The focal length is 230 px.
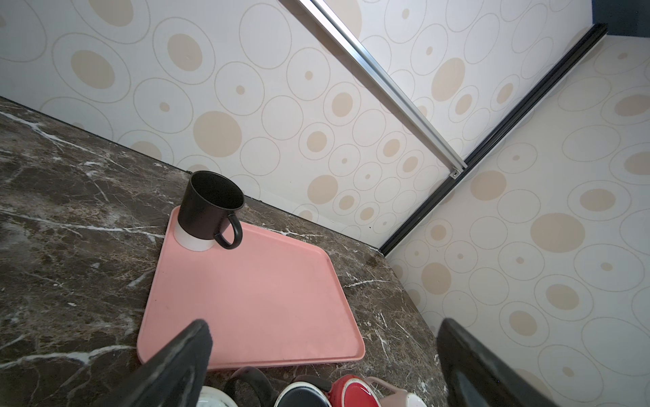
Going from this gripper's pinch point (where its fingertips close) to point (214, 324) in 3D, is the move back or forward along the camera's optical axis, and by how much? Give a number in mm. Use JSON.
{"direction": "forward", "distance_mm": 218}

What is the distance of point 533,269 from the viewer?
0.63 m

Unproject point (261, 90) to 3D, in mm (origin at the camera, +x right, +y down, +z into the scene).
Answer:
(-139, -239, 516)

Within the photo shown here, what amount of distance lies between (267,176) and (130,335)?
0.45 m

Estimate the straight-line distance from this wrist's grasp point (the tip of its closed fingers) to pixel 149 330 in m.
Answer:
0.28

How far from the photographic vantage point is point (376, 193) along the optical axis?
0.82 m

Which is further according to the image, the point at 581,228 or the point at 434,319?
the point at 434,319

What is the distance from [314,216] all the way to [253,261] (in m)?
0.36

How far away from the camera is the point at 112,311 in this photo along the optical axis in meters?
0.26

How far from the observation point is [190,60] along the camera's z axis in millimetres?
446

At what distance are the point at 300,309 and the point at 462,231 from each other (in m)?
0.66

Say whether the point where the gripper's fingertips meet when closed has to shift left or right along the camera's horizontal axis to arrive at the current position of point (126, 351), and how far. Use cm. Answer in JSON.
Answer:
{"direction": "left", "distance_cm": 20.8}

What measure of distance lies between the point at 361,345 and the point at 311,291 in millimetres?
140

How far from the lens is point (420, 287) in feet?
2.79

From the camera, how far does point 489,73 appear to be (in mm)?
661

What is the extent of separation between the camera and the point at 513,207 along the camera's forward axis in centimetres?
71.1

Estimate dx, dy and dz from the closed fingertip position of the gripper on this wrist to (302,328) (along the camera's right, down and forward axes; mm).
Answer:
(-35, 157, 309)

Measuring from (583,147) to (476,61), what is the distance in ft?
1.23

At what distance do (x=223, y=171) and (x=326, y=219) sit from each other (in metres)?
0.38

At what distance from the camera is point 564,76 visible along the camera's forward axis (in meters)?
0.71

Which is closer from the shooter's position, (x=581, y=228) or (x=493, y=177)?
(x=581, y=228)

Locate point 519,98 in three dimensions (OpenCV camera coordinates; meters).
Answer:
(0.654, -0.325, 0.752)

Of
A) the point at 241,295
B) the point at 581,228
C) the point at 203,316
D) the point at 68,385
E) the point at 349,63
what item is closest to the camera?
the point at 68,385

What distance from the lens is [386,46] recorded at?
1.756ft

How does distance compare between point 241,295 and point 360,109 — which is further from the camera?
point 360,109

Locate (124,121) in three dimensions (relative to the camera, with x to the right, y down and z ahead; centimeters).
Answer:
(-40.3, -15.6, 46.3)

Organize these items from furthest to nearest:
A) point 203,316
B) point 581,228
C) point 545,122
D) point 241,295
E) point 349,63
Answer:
1. point 545,122
2. point 581,228
3. point 349,63
4. point 241,295
5. point 203,316
